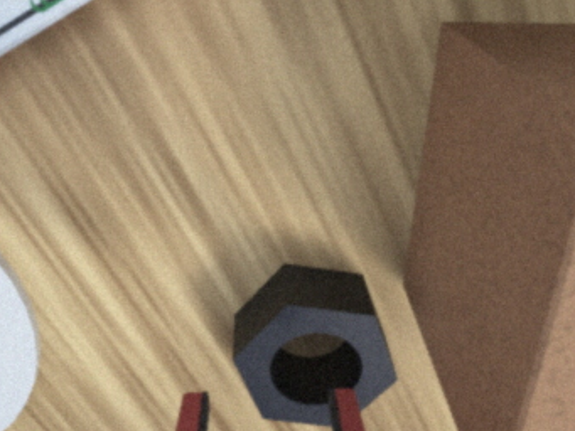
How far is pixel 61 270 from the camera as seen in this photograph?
6.85 inches

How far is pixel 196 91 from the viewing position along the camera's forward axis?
6.04 inches

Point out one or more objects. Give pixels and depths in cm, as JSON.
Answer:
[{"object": "nut", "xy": [300, 312], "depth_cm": 15.9}]

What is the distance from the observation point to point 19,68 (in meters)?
0.149

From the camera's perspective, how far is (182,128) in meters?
0.157

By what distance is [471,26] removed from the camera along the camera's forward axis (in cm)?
14.4
